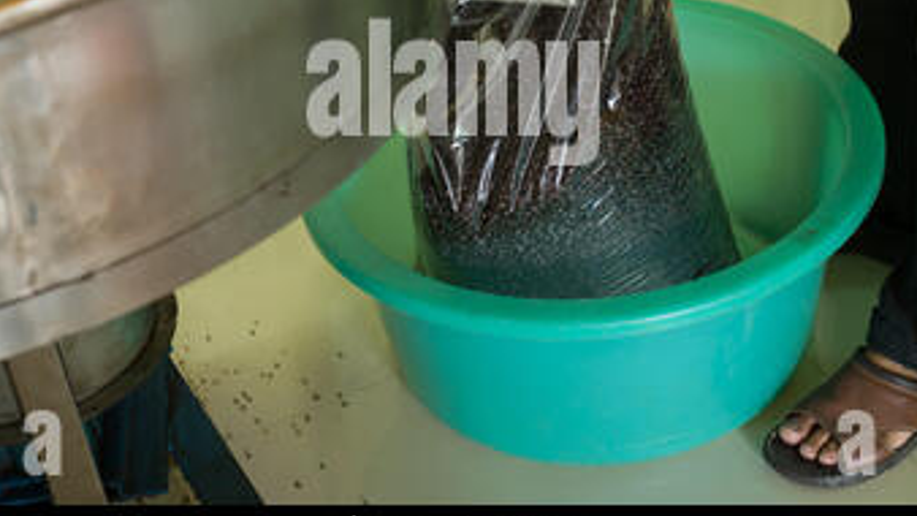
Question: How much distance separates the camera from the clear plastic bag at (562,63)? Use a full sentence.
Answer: Looking through the camera, the clear plastic bag at (562,63) is about 188.7 centimeters away.

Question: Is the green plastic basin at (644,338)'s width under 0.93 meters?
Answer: Yes

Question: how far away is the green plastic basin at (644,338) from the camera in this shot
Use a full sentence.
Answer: The camera sees the green plastic basin at (644,338) at a depth of 197.0 centimeters.

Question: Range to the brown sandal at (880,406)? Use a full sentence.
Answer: From the viewpoint of this photo, the brown sandal at (880,406) is 211.1 centimeters away.

